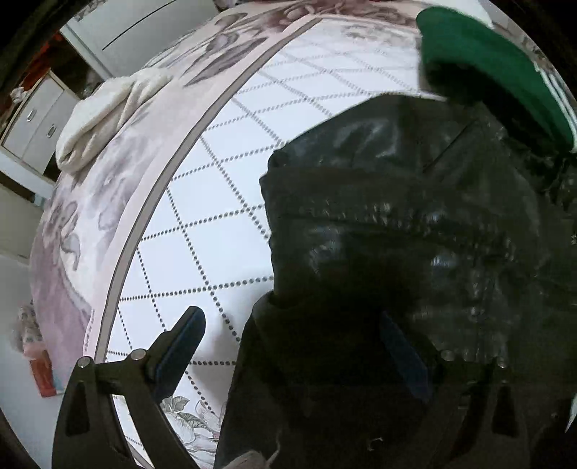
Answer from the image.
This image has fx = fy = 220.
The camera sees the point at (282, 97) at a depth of 22.0 cm.
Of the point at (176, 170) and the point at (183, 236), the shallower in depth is the point at (183, 236).
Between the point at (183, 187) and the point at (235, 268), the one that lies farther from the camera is the point at (183, 187).
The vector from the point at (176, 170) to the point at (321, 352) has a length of 22.7 cm.
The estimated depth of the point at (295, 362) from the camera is 10.7 cm.
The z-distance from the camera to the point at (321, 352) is 10.7 cm.
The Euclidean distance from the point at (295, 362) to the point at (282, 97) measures 26.3 cm.
